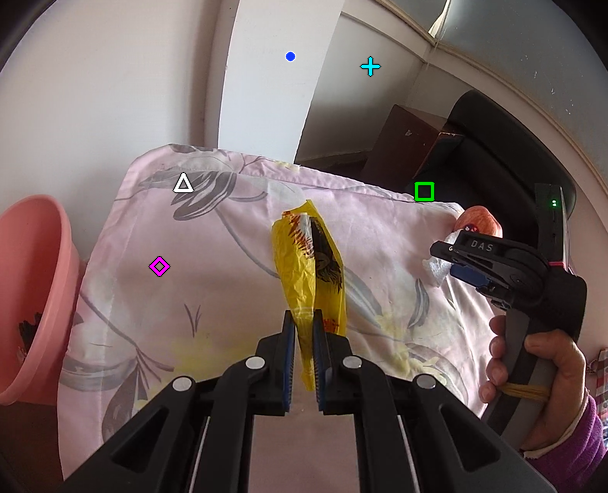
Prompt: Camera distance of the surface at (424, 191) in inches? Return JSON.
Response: {"estimate_in": 28.1}

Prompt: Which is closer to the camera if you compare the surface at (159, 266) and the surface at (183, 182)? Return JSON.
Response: {"estimate": "surface at (159, 266)"}

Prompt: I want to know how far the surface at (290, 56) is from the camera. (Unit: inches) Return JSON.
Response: {"estimate_in": 17.0}

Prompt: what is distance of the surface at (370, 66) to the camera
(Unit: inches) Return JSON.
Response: {"estimate_in": 34.2}

